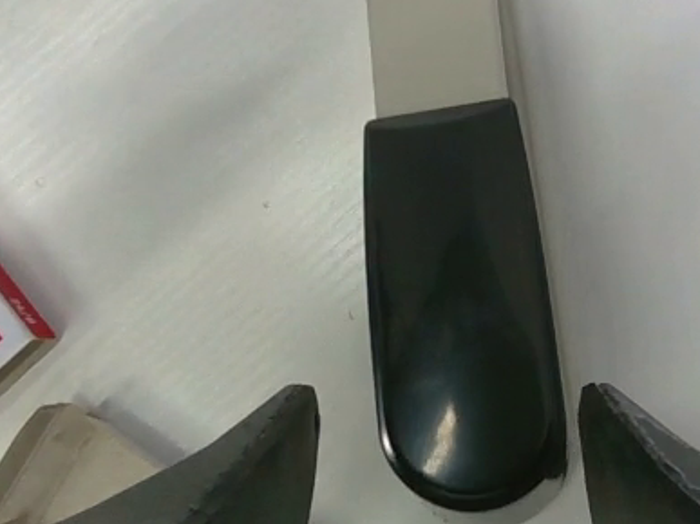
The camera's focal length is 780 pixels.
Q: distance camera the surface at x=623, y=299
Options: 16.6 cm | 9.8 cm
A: 16.6 cm
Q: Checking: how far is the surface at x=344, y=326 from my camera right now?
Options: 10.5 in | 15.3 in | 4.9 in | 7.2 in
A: 7.2 in
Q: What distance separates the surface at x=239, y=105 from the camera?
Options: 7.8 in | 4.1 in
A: 7.8 in
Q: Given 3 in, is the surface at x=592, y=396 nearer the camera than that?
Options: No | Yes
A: No
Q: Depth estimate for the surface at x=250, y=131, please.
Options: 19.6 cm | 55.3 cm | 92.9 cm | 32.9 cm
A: 19.6 cm
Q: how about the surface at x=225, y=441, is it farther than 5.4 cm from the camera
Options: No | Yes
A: Yes
